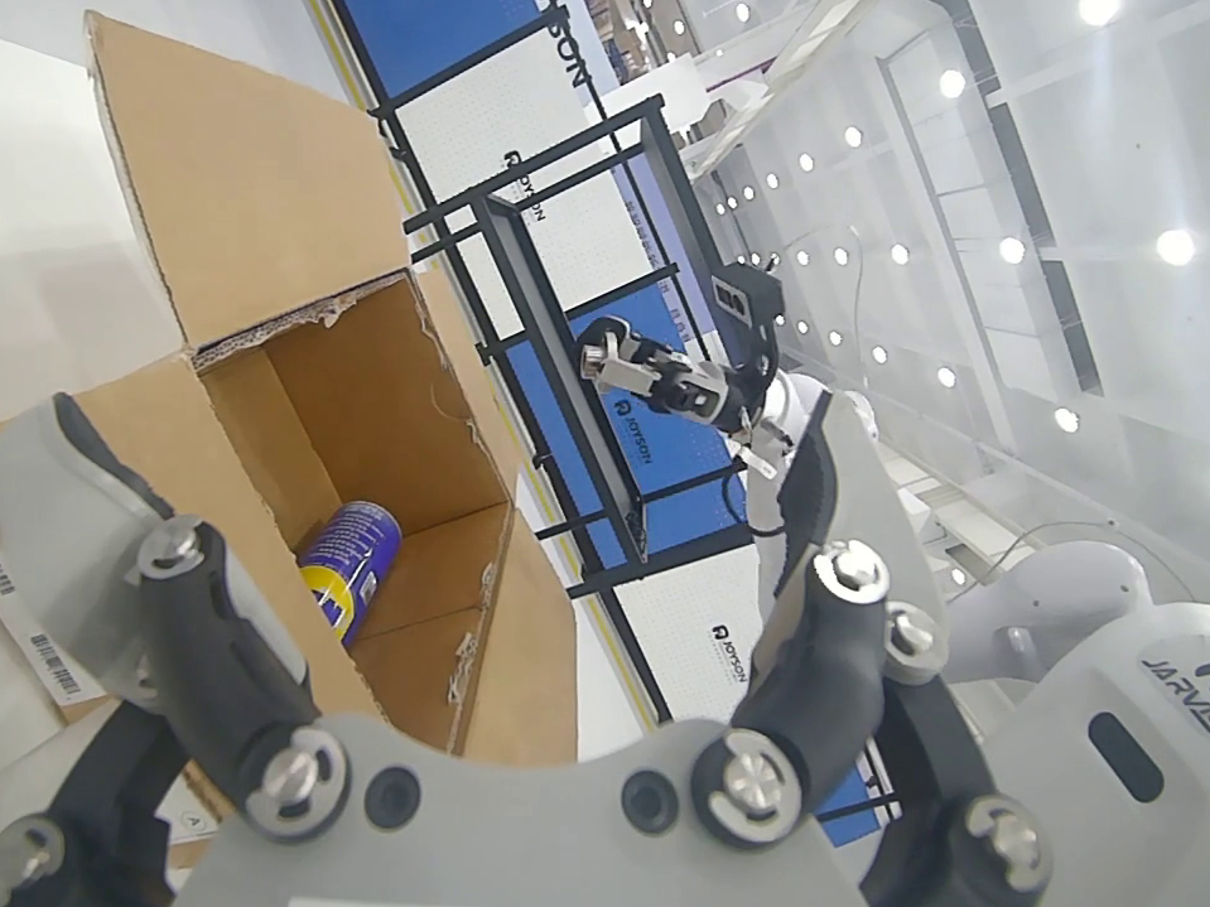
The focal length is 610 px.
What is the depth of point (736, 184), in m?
6.50
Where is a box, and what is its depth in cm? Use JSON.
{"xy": [327, 377], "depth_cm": 53.7}
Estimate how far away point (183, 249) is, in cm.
21.6
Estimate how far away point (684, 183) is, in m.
1.01
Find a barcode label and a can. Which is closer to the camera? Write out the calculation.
Barcode label: at (47, 665), depth ≈ 26.3 cm
Can: at (343, 568), depth ≈ 42.0 cm
Depths: 26.3 < 42.0
Closer to the camera: barcode label
